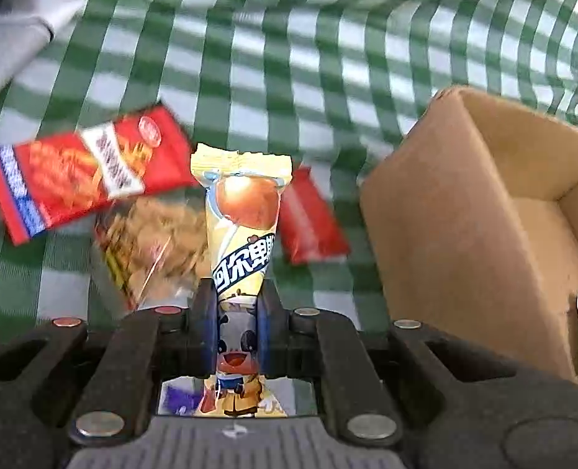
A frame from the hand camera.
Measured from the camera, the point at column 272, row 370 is 10.8 centimeters away.
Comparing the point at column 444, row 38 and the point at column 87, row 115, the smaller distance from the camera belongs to the point at column 87, row 115.
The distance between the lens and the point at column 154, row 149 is 30.0 centimeters.
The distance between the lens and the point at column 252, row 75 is 41.3 centimeters.
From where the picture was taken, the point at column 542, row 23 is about 55.4 centimeters away.
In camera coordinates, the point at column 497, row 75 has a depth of 56.1 centimeters.
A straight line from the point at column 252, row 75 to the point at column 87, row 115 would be 16.6 centimeters long.
